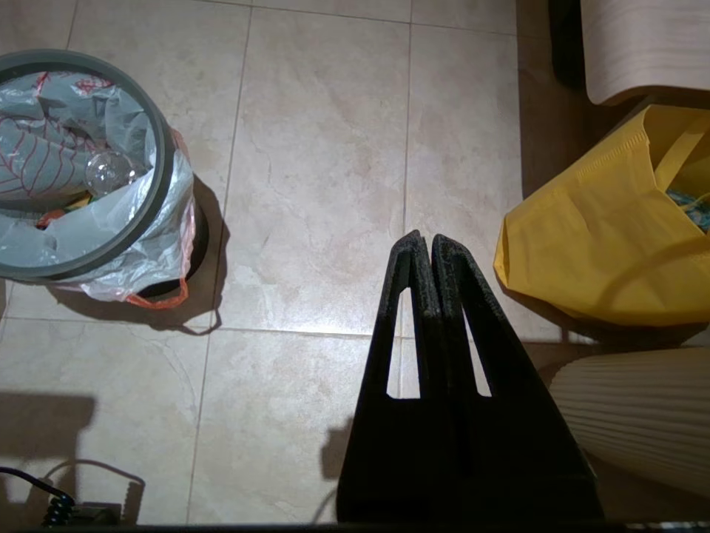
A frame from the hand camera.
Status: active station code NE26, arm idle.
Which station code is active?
The active station code is NE26.
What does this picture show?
A black gripper points out over a tiled floor, with a lined trash bin on the left and a yellow bag on the right.
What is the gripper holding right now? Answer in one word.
Nothing
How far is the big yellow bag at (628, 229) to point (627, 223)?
1.0 centimetres
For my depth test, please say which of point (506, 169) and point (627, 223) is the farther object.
point (506, 169)
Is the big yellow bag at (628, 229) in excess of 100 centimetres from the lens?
no
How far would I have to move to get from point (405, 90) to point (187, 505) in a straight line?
76.4 centimetres
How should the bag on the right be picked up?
Lift it gently by its handle.
